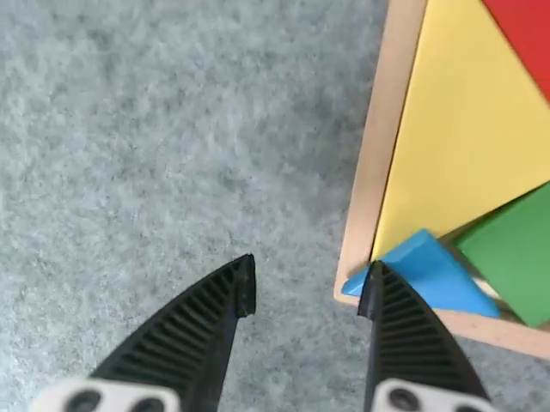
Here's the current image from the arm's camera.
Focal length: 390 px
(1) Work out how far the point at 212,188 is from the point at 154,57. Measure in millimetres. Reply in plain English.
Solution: The estimated distance from the point at 154,57 to the point at 212,188 is 51 mm.
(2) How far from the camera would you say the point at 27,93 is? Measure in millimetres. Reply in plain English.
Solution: From where the picture was taken, the point at 27,93 is about 159 mm away.
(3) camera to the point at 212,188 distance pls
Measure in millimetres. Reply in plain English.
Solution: The picture puts the point at 212,188 at a depth of 149 mm.
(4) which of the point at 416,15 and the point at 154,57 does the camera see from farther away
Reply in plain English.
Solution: From the camera's viewpoint, the farther of the point at 416,15 and the point at 154,57 is the point at 154,57.
